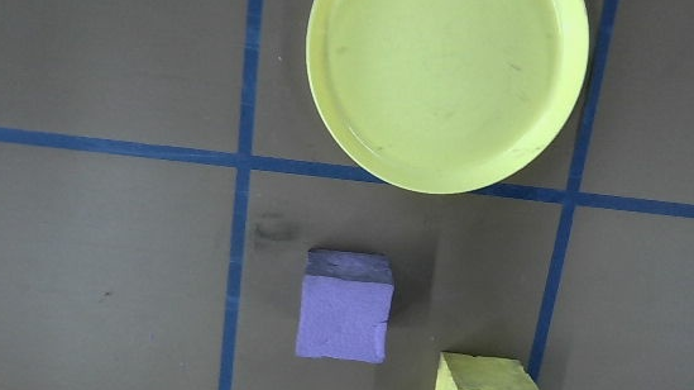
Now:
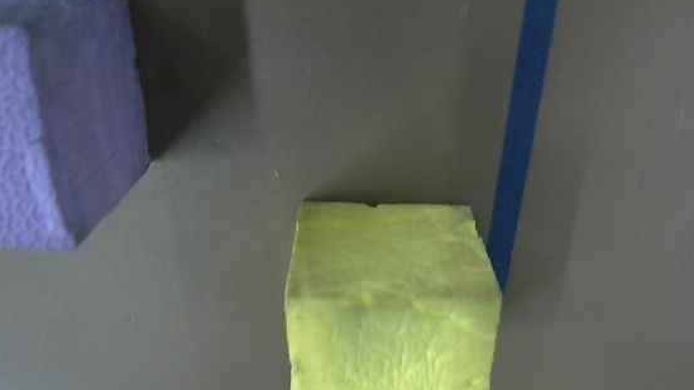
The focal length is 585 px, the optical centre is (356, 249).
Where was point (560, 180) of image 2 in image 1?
[559, 351]
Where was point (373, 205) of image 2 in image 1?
[475, 356]
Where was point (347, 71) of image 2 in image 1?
[471, 297]
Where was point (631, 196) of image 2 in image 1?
[591, 361]
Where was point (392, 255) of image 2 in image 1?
[491, 377]
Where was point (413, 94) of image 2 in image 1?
[498, 308]
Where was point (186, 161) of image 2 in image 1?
[392, 329]
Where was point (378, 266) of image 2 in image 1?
[487, 381]
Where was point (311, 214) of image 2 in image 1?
[450, 358]
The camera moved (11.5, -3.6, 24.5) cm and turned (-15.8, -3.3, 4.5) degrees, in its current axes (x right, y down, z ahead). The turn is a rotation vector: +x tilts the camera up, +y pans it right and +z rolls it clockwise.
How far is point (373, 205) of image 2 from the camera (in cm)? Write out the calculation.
Same point in image 1: (475, 356)
Lens distortion: small
Corrected for the turn = (475, 356) rotated by (15.8, 3.3, -4.5) degrees = (511, 183)
Shift in x = 511 - 373 = 138 px
Pixels from centre = 511 - 356 = 155 px
Depth = (focal length * move right - pixels from centre * move ahead) / shift = (585 * 11.5 - 155 * 24.5) / 138 = (6727.5 - 3797.5) / 138 = 2930 / 138 = 21.2 cm
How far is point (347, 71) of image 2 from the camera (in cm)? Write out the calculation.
Same point in image 1: (471, 297)
Lens distortion: small
Corrected for the turn = (471, 297) rotated by (15.8, 3.3, -4.5) degrees = (506, 123)
Shift in x = 506 - 347 = 159 px
Pixels from centre = 506 - 356 = 150 px
Depth = (focal length * move right - pixels from centre * move ahead) / shift = (585 * 11.5 - 150 * 24.5) / 159 = (6727.5 - 3675) / 159 = 3052.5 / 159 = 19.2 cm
